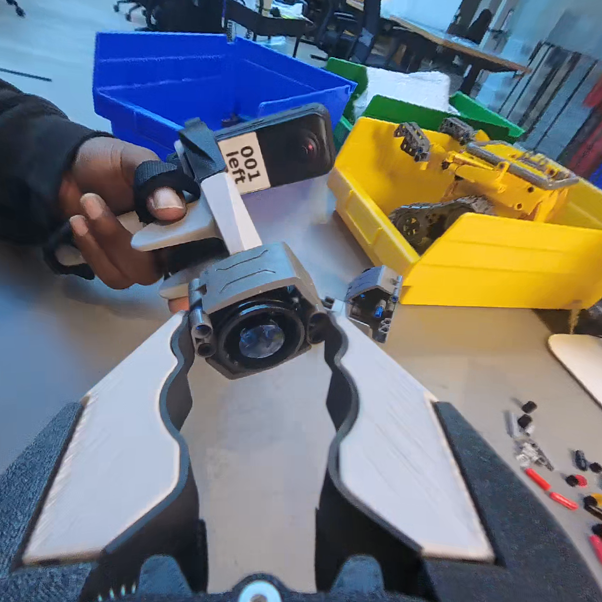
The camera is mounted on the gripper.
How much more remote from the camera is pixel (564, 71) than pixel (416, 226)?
4451 mm
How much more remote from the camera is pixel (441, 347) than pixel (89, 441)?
285 mm
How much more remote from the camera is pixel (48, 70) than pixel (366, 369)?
2533 mm
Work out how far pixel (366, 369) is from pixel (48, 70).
3398 mm
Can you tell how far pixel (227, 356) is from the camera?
132 mm
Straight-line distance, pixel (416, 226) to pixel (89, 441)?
443 mm
